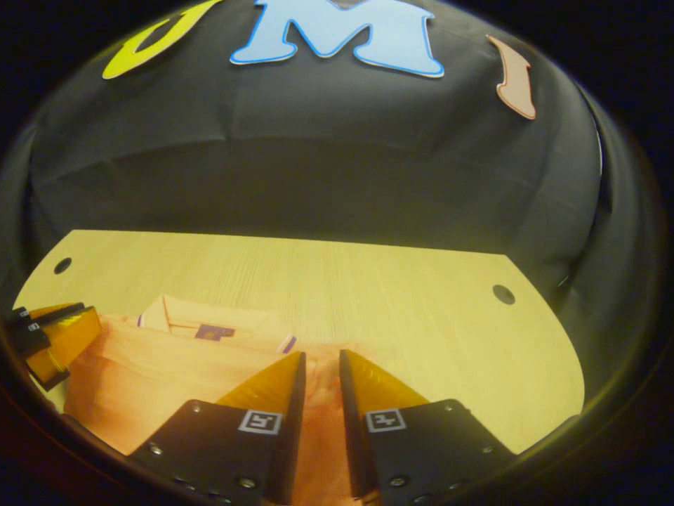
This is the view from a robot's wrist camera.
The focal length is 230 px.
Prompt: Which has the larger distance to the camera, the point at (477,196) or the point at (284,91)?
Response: the point at (477,196)

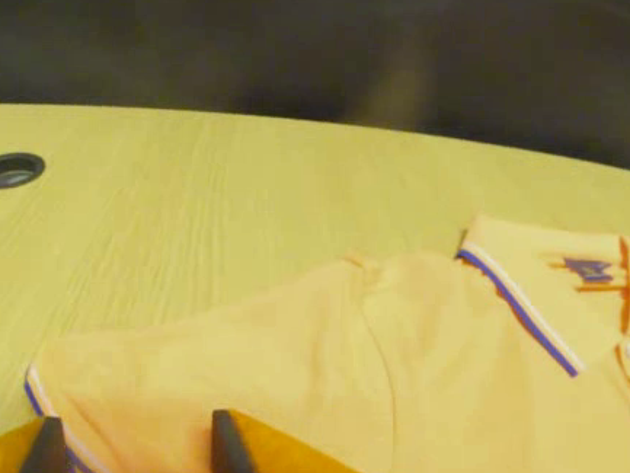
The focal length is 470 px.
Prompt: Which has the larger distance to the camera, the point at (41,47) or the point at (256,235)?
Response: the point at (41,47)

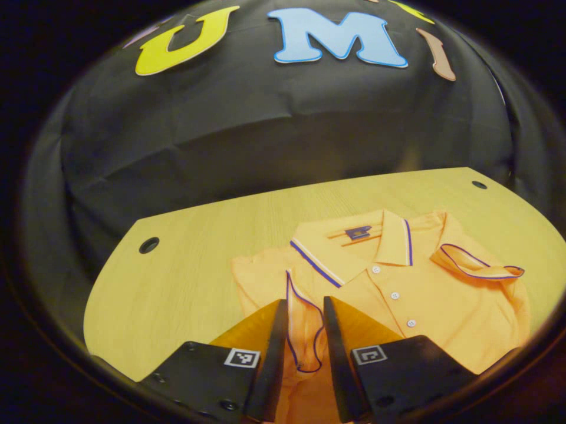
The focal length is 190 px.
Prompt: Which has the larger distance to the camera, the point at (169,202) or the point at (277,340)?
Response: the point at (169,202)

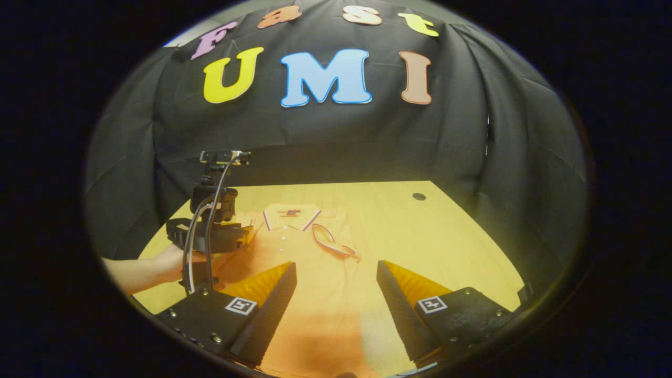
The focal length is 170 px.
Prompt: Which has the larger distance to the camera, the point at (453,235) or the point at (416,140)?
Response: the point at (416,140)

